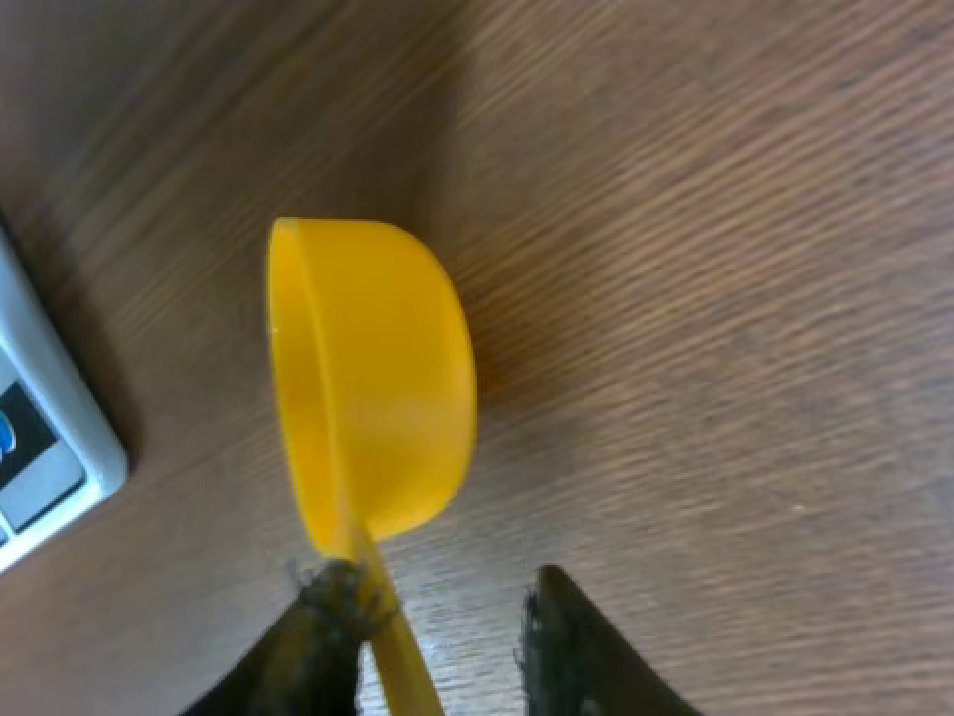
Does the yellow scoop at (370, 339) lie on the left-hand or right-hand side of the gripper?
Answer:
left
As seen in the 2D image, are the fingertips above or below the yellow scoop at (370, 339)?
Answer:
below
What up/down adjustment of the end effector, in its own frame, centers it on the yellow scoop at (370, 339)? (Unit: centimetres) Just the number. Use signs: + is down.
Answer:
-2.8
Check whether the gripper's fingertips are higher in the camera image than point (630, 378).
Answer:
no
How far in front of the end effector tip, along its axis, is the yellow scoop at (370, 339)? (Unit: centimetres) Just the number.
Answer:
3.1
